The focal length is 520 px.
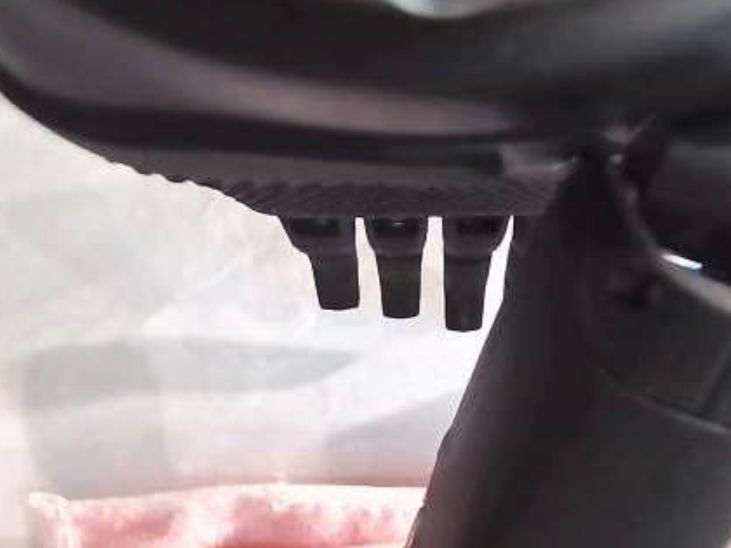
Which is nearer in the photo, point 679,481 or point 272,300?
point 679,481

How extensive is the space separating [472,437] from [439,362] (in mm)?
159

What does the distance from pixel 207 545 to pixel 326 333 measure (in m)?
0.094

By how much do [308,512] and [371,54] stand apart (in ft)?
0.594

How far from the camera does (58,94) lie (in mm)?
69

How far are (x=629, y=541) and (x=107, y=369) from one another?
229mm

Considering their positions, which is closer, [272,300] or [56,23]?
[56,23]

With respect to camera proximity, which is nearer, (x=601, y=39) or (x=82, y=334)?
(x=601, y=39)

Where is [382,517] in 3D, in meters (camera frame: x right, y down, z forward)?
(0.006, 0.092, 0.189)

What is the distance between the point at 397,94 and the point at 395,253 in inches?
3.71

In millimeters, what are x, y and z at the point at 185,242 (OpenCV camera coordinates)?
(-72, -12, 228)

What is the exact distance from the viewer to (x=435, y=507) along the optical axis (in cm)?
7.7

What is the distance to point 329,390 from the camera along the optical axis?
23.1 centimetres

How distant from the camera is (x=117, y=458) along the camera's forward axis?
9.48 inches

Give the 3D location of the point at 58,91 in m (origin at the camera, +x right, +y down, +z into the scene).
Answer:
(-0.035, -0.021, 0.068)

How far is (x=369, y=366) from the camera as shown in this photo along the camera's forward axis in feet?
0.750

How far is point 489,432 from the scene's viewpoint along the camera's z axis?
0.213 ft

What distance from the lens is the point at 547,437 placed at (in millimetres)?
57

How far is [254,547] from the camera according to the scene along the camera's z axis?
0.651 feet

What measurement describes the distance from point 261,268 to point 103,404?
93mm

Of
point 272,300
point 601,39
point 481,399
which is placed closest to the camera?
point 601,39

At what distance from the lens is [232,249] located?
227 millimetres

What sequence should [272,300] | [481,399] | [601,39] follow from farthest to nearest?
[272,300] > [481,399] > [601,39]
